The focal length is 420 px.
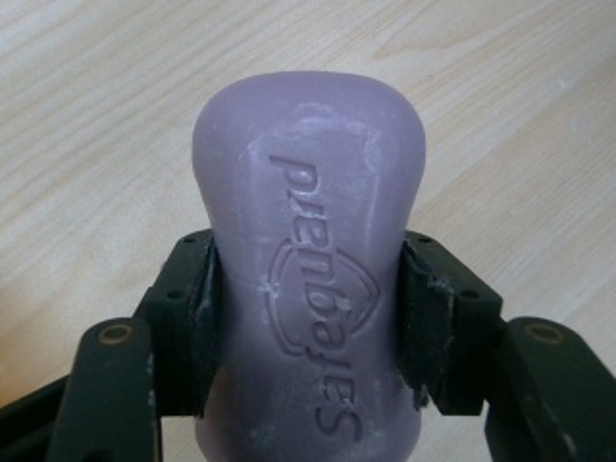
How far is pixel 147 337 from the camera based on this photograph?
0.213ft

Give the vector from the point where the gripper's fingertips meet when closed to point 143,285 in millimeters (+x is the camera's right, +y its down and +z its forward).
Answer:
(-68, 15, 55)

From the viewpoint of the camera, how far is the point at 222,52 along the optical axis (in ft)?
0.625

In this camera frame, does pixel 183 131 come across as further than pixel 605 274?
No

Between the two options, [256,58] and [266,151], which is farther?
[256,58]

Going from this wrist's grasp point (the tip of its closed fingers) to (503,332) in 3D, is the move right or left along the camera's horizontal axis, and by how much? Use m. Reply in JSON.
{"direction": "right", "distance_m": 0.033}

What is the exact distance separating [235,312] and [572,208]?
0.637 ft

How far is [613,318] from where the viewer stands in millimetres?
209

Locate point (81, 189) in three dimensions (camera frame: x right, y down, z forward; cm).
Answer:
(-9.7, -1.8, 17.0)

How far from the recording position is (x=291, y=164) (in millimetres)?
79

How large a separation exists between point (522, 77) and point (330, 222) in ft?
0.618

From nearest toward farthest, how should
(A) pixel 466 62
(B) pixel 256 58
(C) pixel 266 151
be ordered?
(C) pixel 266 151 < (B) pixel 256 58 < (A) pixel 466 62

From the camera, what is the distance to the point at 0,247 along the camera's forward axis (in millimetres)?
160

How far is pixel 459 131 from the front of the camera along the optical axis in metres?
0.208

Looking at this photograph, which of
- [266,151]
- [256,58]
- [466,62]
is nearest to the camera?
[266,151]

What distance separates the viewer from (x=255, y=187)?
79 millimetres

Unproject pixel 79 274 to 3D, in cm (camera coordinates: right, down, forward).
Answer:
(-9.5, 1.8, 16.5)

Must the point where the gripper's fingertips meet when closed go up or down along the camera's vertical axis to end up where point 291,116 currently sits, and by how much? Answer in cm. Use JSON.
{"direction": "up", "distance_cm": 2.9}

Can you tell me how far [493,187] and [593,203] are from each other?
0.172 ft

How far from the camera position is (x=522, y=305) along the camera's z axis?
0.201 meters

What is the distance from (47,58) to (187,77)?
0.204 ft

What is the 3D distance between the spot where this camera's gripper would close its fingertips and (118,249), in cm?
9.7

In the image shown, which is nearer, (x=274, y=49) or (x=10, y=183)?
(x=10, y=183)

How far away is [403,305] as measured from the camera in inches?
3.49

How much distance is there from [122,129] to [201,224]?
0.179 ft

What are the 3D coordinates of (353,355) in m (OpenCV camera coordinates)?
(0.009, 0.024, 0.082)

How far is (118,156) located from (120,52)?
0.160 feet
